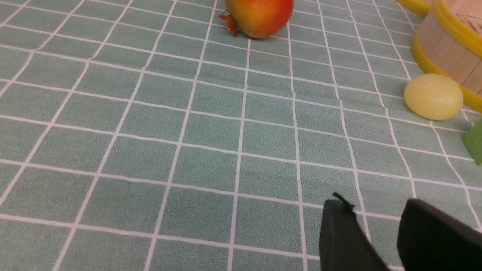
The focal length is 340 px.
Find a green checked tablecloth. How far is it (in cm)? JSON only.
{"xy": [188, 150], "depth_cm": 25.4}
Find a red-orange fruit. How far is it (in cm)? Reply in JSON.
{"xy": [260, 16], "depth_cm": 34.9}
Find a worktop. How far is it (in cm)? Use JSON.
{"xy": [169, 150], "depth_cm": 25.1}
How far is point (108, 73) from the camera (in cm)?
29.6
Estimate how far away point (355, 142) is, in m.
0.30
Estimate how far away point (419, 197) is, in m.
0.27
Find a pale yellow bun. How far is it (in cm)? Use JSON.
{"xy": [433, 96], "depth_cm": 32.4}
